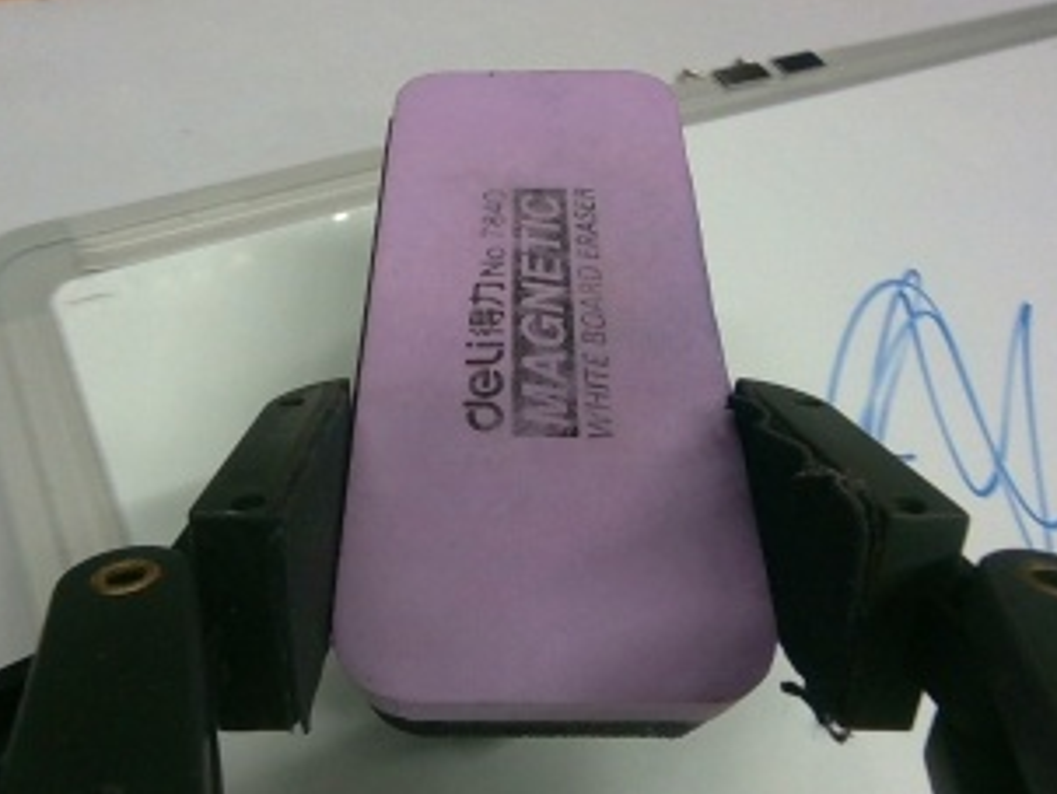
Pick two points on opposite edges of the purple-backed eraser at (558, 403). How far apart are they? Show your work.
Real span ≈ 4.3 cm
Edges: (358, 403), (722, 403)
Apparent span = 722 - 358 = 364 px
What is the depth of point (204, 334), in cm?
16.1
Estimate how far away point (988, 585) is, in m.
0.06
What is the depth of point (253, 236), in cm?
17.7
